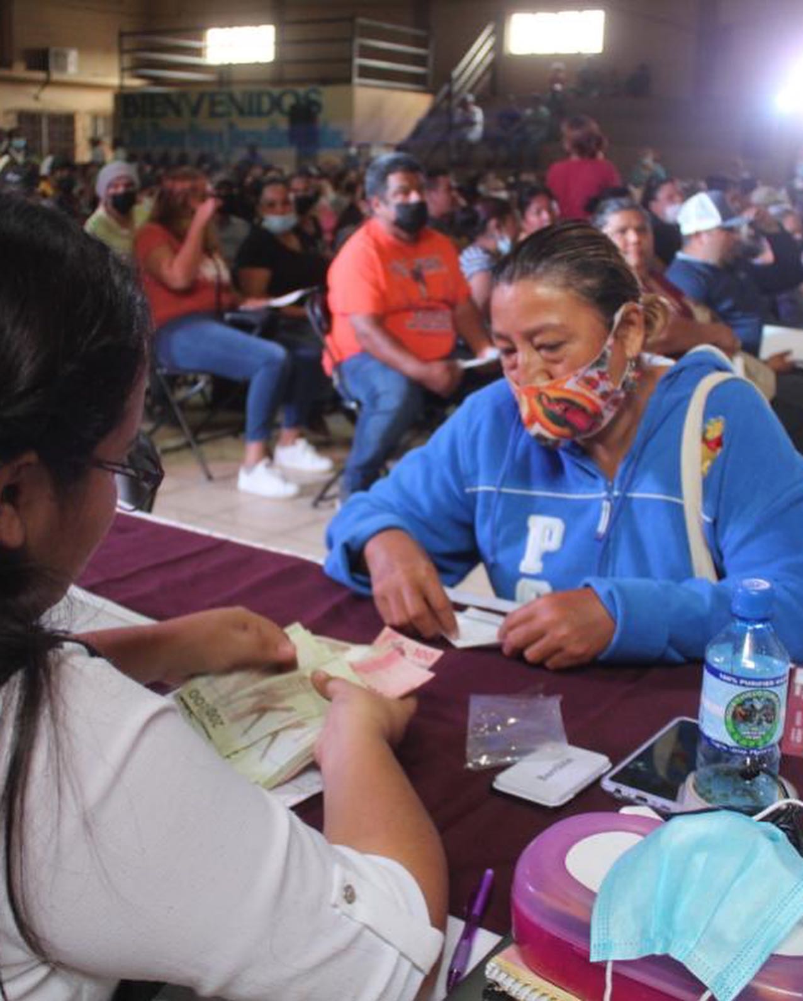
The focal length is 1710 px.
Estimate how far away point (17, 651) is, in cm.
97.3
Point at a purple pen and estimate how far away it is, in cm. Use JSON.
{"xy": [469, 929], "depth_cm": 114.7}
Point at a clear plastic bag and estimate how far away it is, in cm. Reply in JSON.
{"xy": [511, 727], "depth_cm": 139.5}
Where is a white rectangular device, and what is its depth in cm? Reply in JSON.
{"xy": [552, 774], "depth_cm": 131.6}
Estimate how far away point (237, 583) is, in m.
1.723
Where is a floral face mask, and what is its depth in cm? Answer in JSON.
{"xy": [576, 397], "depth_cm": 165.8}
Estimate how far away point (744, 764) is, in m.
1.270
